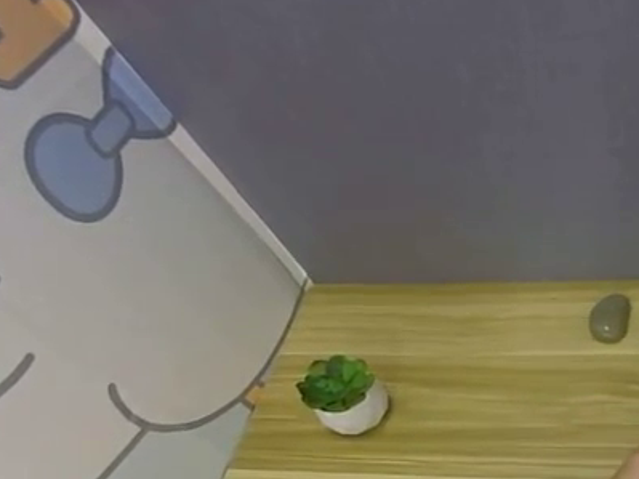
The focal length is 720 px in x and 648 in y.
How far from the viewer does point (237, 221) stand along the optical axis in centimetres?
75.4

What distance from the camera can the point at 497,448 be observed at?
587mm

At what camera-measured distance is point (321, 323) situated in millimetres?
789

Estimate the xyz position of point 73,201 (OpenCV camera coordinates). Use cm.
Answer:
(-15.3, -2.3, 57.7)

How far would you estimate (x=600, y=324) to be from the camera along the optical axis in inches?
24.85

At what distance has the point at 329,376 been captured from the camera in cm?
65.1

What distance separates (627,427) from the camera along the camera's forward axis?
553 mm

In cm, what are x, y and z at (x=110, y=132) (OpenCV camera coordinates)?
(-13.7, -7.8, 61.4)

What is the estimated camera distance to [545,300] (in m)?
0.69

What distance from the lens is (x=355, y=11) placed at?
0.51m

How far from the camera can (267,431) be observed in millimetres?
704
